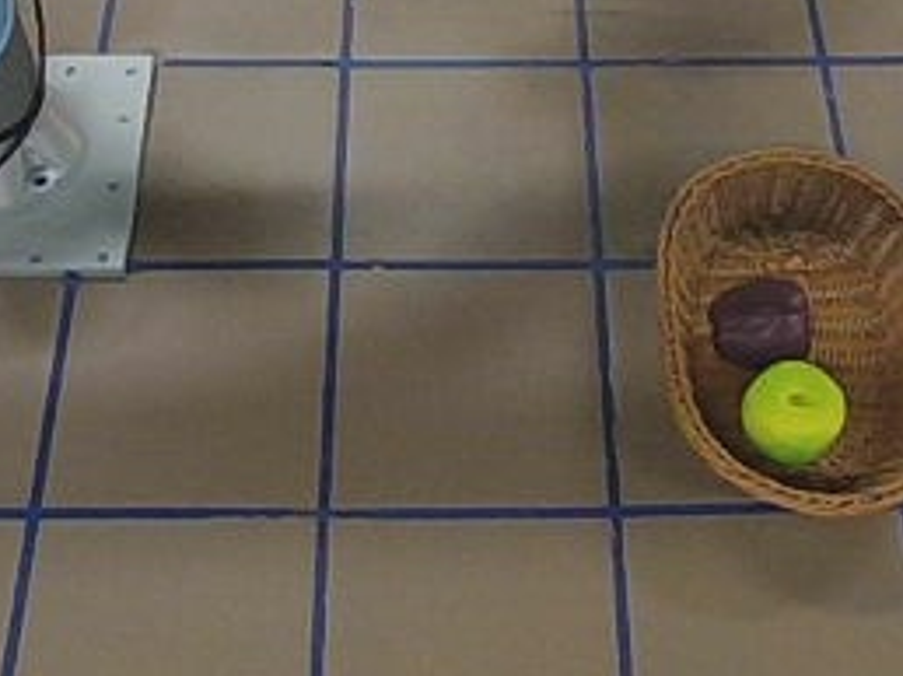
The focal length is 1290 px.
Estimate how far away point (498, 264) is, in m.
1.18
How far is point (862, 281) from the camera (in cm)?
114.9
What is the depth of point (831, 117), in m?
1.26
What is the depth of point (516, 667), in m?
1.00
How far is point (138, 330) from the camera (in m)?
1.15
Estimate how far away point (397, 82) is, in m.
1.29
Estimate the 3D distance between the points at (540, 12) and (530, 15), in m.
0.01
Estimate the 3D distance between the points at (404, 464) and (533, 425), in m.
0.12
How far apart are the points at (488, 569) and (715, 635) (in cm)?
18.5
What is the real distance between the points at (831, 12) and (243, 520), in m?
0.79
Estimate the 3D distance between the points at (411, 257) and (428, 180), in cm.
8.9
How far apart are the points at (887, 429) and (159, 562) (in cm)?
61.0
